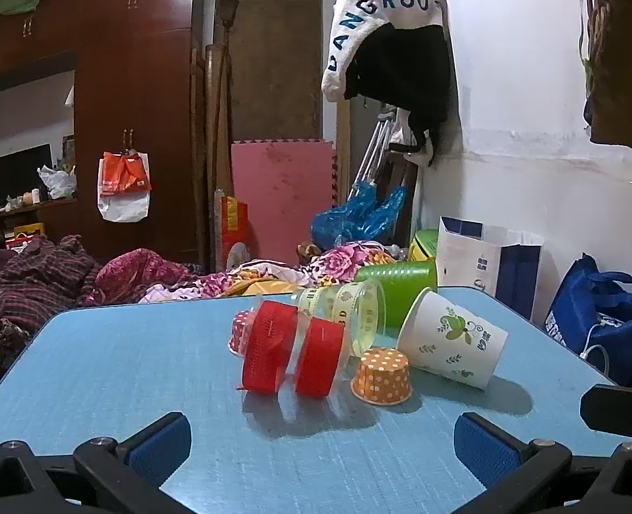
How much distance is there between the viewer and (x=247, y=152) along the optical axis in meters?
2.90

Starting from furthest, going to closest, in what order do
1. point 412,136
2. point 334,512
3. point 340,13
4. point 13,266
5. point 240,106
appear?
point 240,106 > point 412,136 > point 340,13 > point 13,266 > point 334,512

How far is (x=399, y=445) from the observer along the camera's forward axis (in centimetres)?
24.8

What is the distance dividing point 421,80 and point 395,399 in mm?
1366

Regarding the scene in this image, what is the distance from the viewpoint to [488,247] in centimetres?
85.6

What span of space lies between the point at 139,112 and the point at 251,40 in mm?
1084

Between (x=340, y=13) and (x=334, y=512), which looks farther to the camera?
(x=340, y=13)

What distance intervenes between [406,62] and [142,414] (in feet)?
4.78

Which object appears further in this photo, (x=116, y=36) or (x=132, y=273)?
(x=116, y=36)

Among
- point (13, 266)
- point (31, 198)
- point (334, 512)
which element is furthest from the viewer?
point (31, 198)

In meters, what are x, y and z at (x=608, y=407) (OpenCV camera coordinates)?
(0.117, 0.054, 0.123)

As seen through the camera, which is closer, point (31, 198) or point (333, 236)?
point (333, 236)

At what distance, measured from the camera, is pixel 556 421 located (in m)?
0.27

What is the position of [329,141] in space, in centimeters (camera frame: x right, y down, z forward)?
(9.9, -89.0, 305.2)

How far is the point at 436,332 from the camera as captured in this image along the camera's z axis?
0.31 metres

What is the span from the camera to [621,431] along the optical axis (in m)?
0.12

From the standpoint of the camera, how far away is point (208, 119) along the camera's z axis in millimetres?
2696

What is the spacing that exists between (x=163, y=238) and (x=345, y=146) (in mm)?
1508

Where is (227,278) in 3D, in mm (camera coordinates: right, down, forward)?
(-304, 69, 1388)

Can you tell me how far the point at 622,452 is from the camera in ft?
0.23

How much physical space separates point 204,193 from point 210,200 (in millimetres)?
79

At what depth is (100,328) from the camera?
409 mm

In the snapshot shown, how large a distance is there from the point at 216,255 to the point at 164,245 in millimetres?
389
